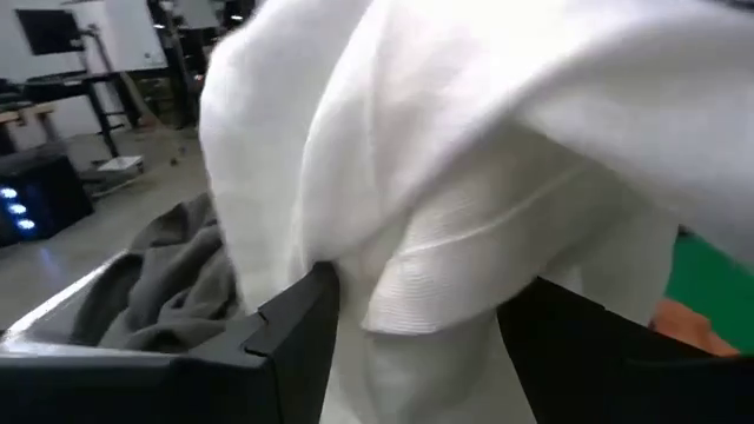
### From the wrist camera's point of view, how high or low is the dark grey towel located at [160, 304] relative to the gripper's aim? Report lengths in cm.
It's 11.7cm down.

### Suppose you drive the end effector forward by 40cm. Would you still come up short of the dark grey towel? Return a boolean.
false

### Estimate how far the dark grey towel sits to the left or right of the gripper tips. Report lengths in cm.
For the dark grey towel: 18.9cm to the left.

